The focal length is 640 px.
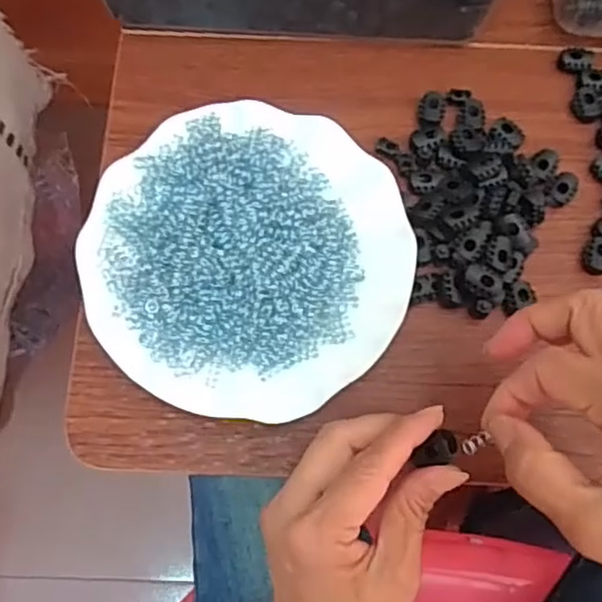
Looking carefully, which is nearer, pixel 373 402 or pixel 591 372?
pixel 591 372

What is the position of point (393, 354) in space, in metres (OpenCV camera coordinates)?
(0.054, 0.031, 0.377)

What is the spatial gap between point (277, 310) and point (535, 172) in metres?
0.183

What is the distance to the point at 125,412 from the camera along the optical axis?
0.367m

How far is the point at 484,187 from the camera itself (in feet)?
1.283

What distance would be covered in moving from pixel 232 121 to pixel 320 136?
0.053 m

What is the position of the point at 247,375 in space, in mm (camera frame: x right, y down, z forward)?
(-29, 41, 352)

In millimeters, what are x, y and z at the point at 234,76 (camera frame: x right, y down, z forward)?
(-45, -153, 439)

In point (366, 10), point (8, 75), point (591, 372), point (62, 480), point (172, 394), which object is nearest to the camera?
point (591, 372)

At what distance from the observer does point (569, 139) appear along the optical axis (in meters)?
0.418

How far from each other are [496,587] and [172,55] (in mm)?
492

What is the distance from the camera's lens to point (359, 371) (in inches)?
13.72

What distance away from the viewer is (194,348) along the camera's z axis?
0.352 m

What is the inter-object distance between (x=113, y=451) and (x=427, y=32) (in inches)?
12.77

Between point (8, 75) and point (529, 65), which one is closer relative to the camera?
point (529, 65)

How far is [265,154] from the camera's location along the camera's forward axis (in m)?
0.382

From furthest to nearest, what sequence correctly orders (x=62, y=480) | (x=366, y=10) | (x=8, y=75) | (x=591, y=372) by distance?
(x=62, y=480) > (x=8, y=75) > (x=366, y=10) > (x=591, y=372)

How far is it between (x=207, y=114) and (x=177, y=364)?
15.3cm

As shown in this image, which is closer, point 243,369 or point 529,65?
point 243,369

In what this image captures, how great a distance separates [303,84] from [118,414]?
0.812 feet

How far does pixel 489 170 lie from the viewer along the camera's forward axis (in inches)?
15.42

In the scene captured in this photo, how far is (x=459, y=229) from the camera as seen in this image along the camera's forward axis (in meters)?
0.375

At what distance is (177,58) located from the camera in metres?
0.435
